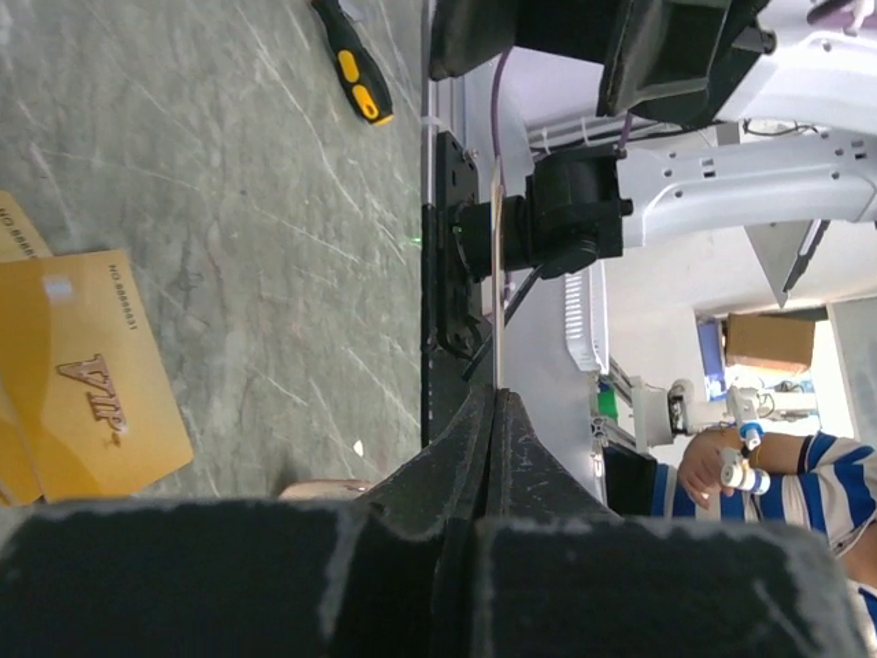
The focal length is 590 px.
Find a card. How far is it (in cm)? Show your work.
Pixel: (58, 309)
Edges: (8, 394), (155, 344)
Span in pixels = √((155 − 8)² + (394 − 344)²) = 155 px
Real span ≈ 5.0 cm
Distance = focal length × real span ÷ span in pixels = 590 × 5.0 ÷ 155 = 19.0 cm
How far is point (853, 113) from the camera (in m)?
0.341
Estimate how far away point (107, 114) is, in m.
0.228
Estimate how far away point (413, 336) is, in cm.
42.9
